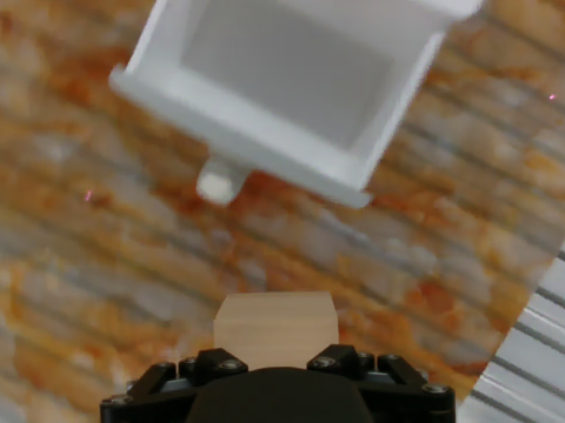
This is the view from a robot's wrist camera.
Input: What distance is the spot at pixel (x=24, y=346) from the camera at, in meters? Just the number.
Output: 0.517
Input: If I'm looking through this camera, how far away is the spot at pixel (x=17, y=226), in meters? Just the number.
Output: 0.505
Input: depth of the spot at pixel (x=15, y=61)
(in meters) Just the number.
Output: 0.490
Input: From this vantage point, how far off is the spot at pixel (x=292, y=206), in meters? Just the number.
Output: 0.507
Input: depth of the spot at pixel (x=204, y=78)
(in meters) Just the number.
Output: 0.400
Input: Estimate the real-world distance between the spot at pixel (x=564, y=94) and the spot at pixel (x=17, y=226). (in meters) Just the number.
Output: 0.530
